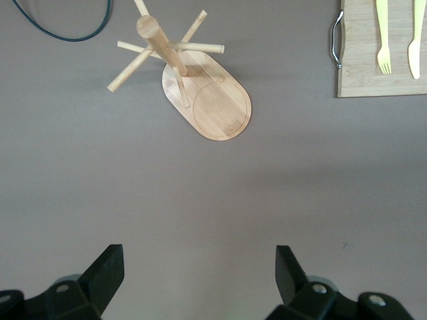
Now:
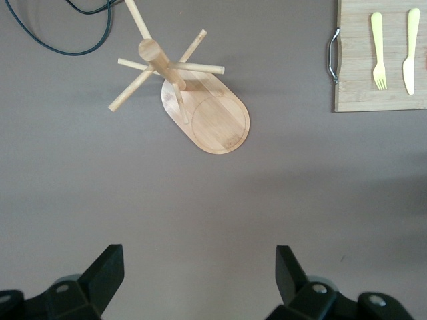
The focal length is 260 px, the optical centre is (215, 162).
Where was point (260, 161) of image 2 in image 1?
[262, 148]
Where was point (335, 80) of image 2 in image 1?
[339, 64]
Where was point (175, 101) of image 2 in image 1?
[176, 87]
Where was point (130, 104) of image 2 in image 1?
[131, 90]
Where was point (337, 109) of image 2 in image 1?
[340, 94]
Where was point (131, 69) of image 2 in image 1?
[130, 53]
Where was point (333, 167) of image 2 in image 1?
[335, 154]
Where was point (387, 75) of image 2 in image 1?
[392, 59]
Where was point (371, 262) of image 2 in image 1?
[374, 249]
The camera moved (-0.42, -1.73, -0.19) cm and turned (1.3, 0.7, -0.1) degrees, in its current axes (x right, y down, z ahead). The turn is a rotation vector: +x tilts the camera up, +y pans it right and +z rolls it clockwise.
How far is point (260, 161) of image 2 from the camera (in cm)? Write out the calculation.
Match in image 1: (262, 148)
Lens distortion: small
Without the rotation = (262, 148) rotated by (-1.3, -0.7, 0.1) degrees = (259, 154)
Disparity in y = 154 - 161 = -7 px, too small to triangulate
Estimated depth ≈ 60.2 cm
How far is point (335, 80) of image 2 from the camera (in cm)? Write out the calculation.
Match in image 1: (339, 64)
Lens distortion: small
Without the rotation = (339, 64) rotated by (-1.3, -0.7, 0.1) degrees = (334, 71)
Disparity in y = 71 - 80 = -9 px, too small to triangulate
Estimated depth ≈ 56.7 cm
